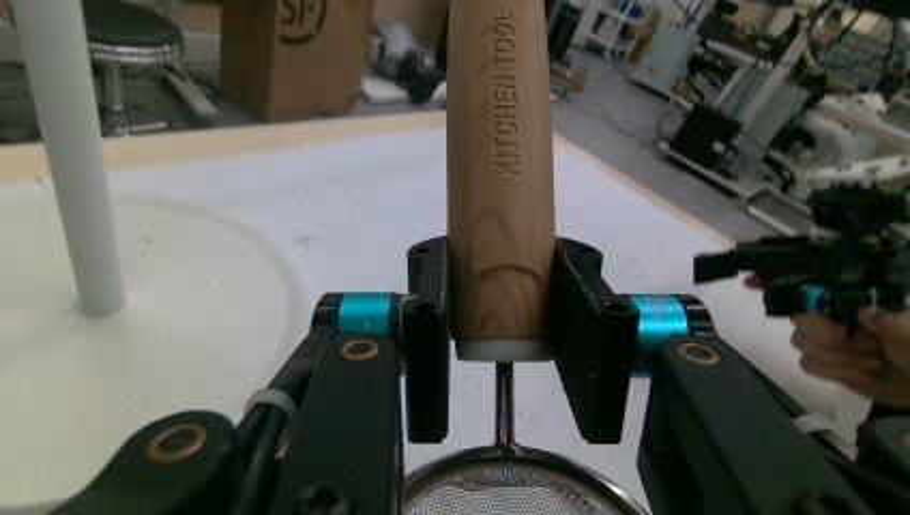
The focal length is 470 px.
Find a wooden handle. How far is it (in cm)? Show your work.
Pixel: (501, 121)
Endpoints: (450, 181), (553, 179)
Apparent span = sqrt((553 - 450)^2 + (181 - 179)^2) = 103 px
Physical span ≈ 2.0 cm
Distance = focal length * physical span / apparent span = 470 * 2.0 / 103 = 9.1 cm
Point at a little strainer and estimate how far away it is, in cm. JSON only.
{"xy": [507, 477], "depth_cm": 8.6}
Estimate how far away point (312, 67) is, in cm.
184.9
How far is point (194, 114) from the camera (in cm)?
164.1
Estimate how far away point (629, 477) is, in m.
0.277
